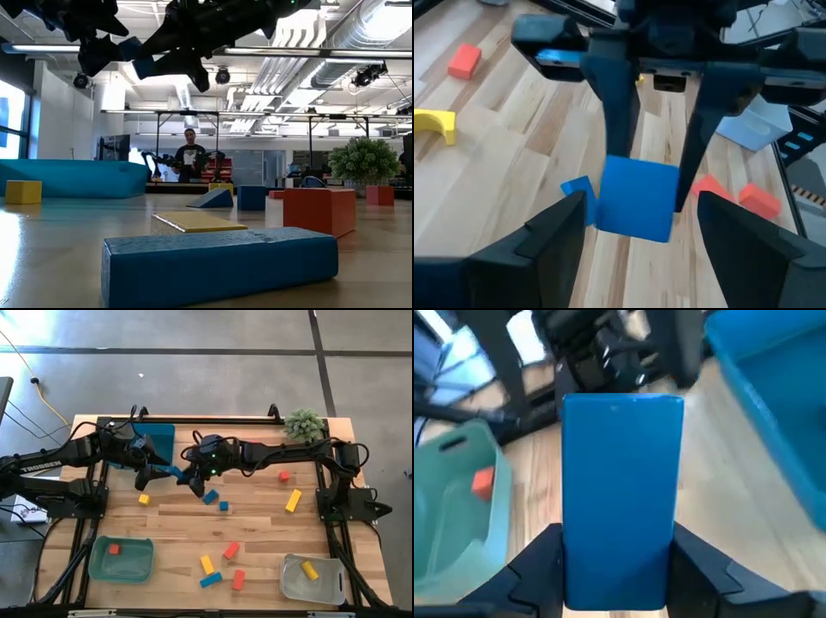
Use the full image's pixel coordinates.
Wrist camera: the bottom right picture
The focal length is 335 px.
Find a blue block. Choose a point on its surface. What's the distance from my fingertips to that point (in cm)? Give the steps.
Where the fingertips would meet: at (609, 536), depth ≈ 10.9 cm
Blue block: at (622, 492), depth ≈ 8.5 cm
Ahead = object depth − fingertip depth = 8.5 − 10.9 = -2.4 cm
Right of the fingertips ≈ 0.1 cm
Down from the fingertips ≈ -1.5 cm
Straight-line distance = √(ahead² + right² + down²) = √((-2.4)² + 0.1² + (-1.5)²) = 2.8 cm
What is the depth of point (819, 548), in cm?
25.5
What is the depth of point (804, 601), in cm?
4.4
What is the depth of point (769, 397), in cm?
35.0
